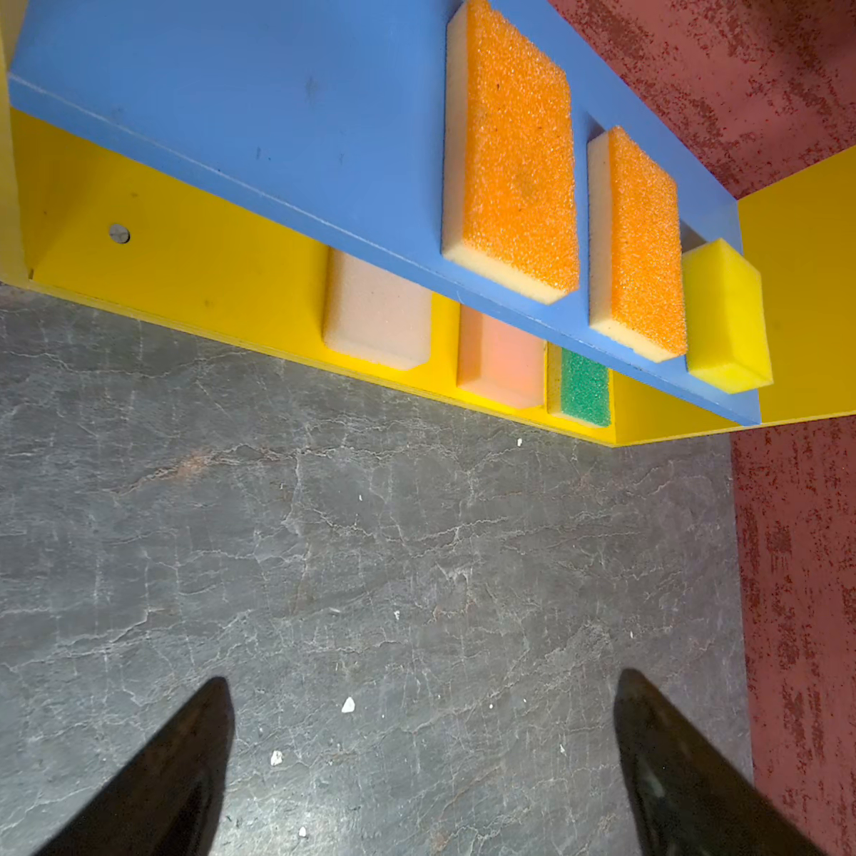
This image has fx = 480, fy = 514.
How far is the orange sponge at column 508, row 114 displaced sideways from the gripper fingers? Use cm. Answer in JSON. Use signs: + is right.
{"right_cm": 4.1}
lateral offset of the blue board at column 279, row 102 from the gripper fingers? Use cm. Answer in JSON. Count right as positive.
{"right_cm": -4.9}
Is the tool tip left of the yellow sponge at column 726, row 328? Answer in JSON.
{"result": true}
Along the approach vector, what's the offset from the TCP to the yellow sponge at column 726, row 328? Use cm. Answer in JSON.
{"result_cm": 24.7}
